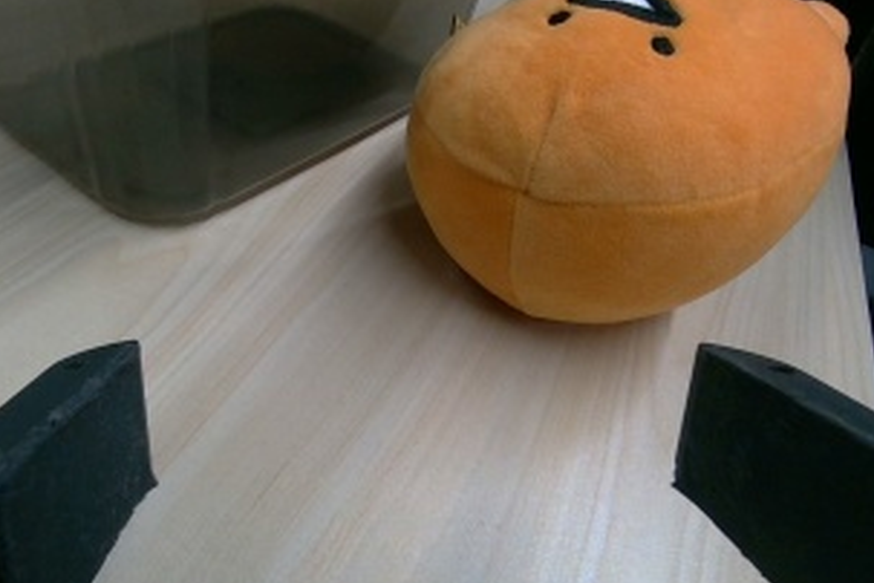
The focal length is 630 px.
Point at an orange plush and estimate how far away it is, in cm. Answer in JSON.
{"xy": [627, 119], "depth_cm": 14.7}
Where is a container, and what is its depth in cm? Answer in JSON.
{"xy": [177, 90], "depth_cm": 18.3}
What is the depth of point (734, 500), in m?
0.088
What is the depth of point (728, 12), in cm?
15.6
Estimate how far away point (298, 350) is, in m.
0.194
